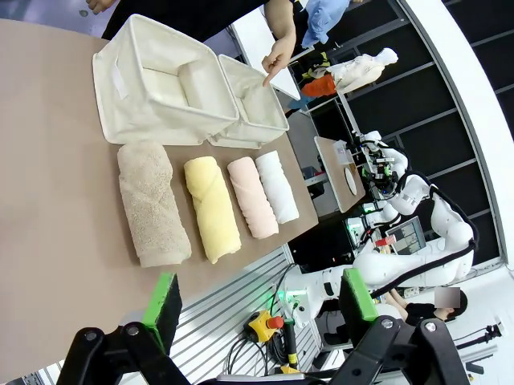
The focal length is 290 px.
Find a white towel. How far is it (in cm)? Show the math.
Pixel: (277, 188)
Edge pixels: (264, 154), (289, 220)
Apparent size = √((289 - 264)² + (220 - 154)²) = 71 px
Real size ≈ 21.5 cm
Distance = focal length · real size / apparent size = 290 · 21.5 / 71 = 87.8 cm
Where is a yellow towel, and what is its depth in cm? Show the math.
Pixel: (204, 178)
Edge pixels: (199, 158), (225, 253)
Apparent size = √((225 - 199)² + (253 - 158)²) = 98 px
Real size ≈ 20.3 cm
Distance = focal length · real size / apparent size = 290 · 20.3 / 98 = 60.1 cm
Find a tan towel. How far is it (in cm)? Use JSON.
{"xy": [159, 237], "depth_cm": 42.3}
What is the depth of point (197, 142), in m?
0.686
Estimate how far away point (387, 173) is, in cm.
113.8
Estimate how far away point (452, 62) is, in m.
3.292
